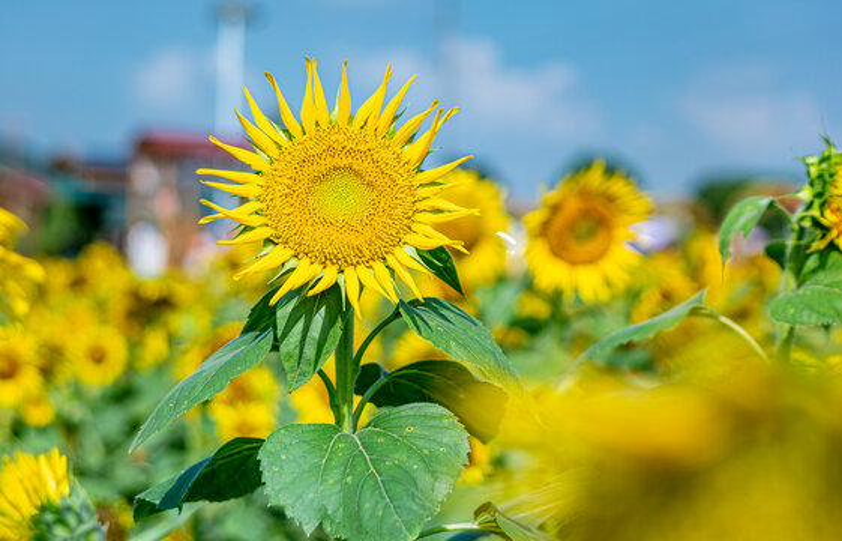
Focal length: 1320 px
**Question:** What's the depth of the sunflower located at [338, 191] in this frame?
**Answer:** ~1005 mm

**Question:** What's the depth of the spot at pixel [300, 277] in this frame?
**Answer:** ~970 mm

**Question:** What's the depth of the green leaf located at [440, 392] in this frame?
**Answer:** ~1042 mm

**Question:** What's the depth of the yellow petal located at [308, 104] in this frame?
**Answer:** ~1003 mm

**Question:** What's the depth of the sunflower center disk located at [339, 197] in this frame?
**Answer:** ~1007 mm

**Question:** What's the depth of the spot at pixel [297, 280] in this frame?
**Answer:** ~968 mm

**Question:** The spot at pixel [306, 253] — depth?
**Answer:** ~989 mm

**Question:** Find the distance between the spot at pixel [833, 265] and the camera.
**Answer:** ~1142 mm

